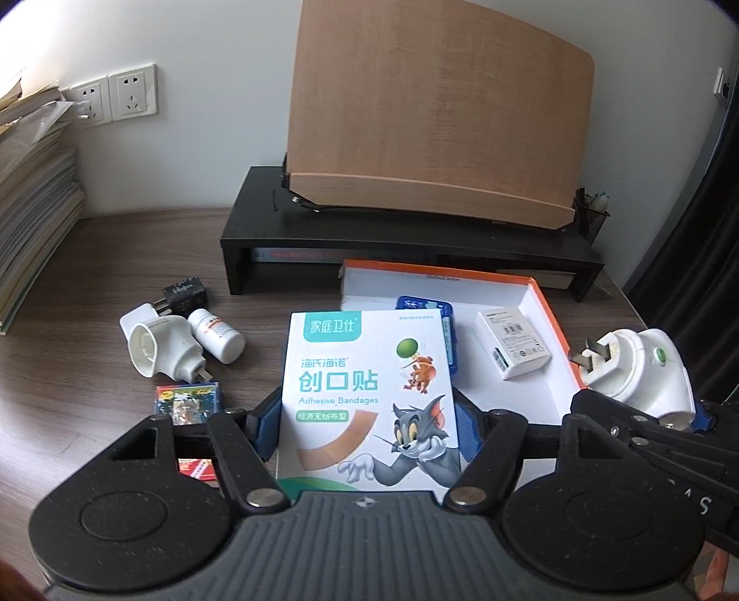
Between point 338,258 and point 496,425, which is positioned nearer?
point 496,425

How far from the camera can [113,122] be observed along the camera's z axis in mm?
360

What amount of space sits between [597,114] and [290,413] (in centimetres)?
66.7

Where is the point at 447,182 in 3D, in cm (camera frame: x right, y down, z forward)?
(9.4, -15.7, 37.9)

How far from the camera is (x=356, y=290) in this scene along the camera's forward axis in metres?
0.379

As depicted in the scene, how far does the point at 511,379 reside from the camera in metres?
0.329

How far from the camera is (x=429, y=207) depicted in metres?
0.380

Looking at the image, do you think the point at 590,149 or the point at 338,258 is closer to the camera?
the point at 338,258

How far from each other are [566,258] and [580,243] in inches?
2.71

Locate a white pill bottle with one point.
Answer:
(218, 335)

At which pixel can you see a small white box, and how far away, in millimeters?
(515, 344), 330 millimeters

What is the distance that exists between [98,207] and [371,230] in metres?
0.505

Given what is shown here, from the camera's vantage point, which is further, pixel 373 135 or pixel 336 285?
pixel 336 285

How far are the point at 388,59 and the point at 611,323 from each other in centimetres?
47.0

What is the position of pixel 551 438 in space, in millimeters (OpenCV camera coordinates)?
(54, 36, 87)

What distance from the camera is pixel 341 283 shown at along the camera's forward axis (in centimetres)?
40.3

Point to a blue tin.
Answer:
(427, 303)

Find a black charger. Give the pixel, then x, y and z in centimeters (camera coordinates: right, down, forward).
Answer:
(184, 291), at (-19.7, -2.6, 33.3)

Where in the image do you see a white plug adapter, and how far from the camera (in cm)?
(161, 344), 24.8 cm

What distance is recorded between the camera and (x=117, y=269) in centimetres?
37.1

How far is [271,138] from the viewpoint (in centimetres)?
44.1

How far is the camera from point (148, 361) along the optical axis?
0.855 ft

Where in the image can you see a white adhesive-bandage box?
[369,393]
